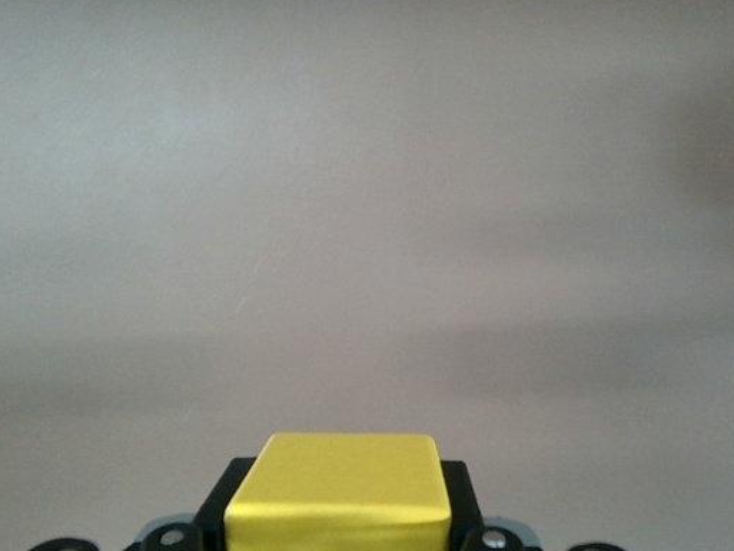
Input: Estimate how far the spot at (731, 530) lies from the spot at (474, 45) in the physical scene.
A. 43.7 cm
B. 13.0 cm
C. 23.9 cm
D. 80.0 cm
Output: A
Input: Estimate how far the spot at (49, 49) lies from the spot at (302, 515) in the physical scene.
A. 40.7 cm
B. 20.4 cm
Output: A
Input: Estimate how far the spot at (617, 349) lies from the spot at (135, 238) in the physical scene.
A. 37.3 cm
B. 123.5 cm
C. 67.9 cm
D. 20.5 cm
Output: A
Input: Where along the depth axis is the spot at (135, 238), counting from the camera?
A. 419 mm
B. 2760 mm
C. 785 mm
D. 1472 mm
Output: A
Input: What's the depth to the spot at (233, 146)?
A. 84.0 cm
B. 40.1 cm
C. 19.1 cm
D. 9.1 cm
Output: B
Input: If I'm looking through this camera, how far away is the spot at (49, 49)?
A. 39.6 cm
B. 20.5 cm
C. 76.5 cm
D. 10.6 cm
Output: A
